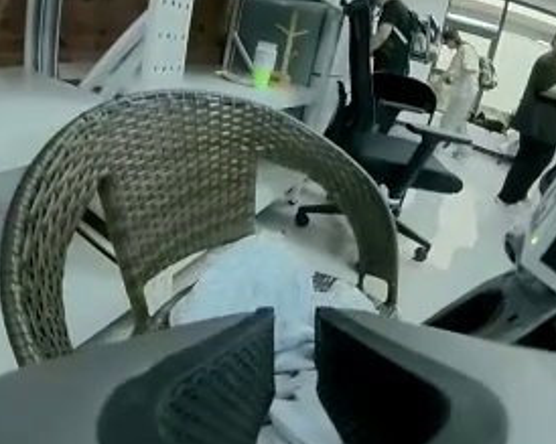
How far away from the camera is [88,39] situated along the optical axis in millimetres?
873

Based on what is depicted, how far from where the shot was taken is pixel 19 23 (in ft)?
2.087

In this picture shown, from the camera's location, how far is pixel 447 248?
150.7cm

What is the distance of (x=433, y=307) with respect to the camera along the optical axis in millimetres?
1117

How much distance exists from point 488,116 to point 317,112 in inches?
167.84

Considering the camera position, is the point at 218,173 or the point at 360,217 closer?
the point at 218,173

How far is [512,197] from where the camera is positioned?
2222 mm

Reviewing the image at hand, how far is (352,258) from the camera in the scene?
1.303 metres

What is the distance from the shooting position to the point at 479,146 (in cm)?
405.1

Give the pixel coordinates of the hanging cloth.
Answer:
(285, 438)

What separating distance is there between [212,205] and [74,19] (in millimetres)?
917

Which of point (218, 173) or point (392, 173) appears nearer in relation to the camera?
point (218, 173)

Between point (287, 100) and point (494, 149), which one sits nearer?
point (287, 100)

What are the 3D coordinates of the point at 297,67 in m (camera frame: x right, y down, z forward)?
(0.094, -0.765, 1.390)

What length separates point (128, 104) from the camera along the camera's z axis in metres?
0.350

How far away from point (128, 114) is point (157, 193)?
11.5 cm

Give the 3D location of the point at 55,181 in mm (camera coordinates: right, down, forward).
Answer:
(-213, -31, 257)

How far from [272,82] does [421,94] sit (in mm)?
852
